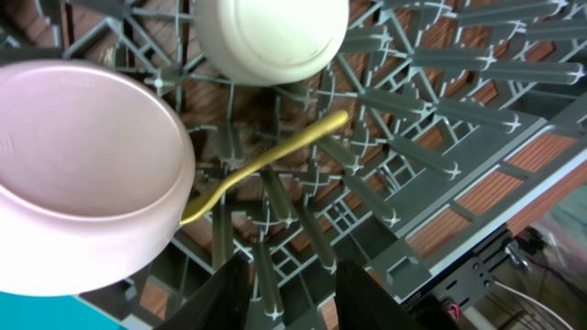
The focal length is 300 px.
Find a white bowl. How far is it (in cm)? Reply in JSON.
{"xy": [98, 163], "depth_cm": 12.9}
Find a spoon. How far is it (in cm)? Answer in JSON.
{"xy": [200, 205], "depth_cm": 23.0}
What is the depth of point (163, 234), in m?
0.148
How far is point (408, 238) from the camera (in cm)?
25.0
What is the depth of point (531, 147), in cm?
24.3
